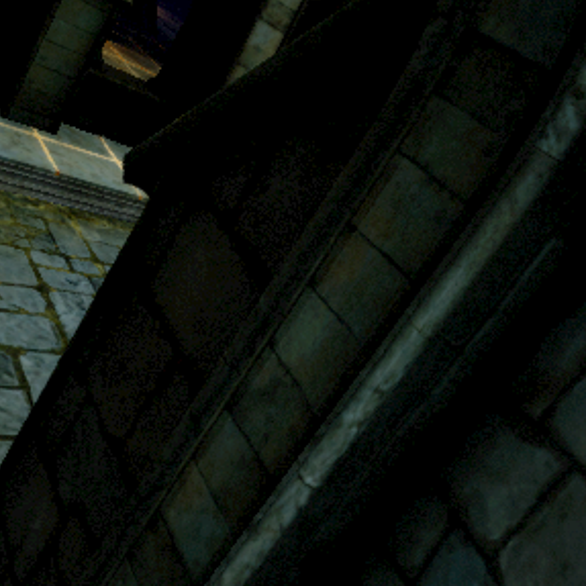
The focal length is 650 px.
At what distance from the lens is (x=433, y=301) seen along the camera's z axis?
1.50 meters

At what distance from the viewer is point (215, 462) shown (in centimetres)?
198

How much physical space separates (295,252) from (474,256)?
1.86 ft

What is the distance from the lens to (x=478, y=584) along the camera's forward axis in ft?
5.72

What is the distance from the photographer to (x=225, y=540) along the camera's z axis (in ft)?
6.24

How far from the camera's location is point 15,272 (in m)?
6.21

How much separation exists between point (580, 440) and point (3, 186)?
23.4ft

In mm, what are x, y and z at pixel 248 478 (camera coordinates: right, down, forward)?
(-119, 514, 1875)

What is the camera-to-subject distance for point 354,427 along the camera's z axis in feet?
5.33

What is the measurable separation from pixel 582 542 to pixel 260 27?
908 centimetres

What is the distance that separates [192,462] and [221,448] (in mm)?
138

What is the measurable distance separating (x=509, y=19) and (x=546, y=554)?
4.25ft

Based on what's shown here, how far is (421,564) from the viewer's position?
187 cm

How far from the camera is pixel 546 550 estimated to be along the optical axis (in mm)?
1631

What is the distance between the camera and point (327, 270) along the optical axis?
177 centimetres

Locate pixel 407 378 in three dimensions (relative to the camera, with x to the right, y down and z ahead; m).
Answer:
(0.29, 0.21, 1.64)

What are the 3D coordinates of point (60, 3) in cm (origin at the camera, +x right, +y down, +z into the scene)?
(-271, -343, 768)
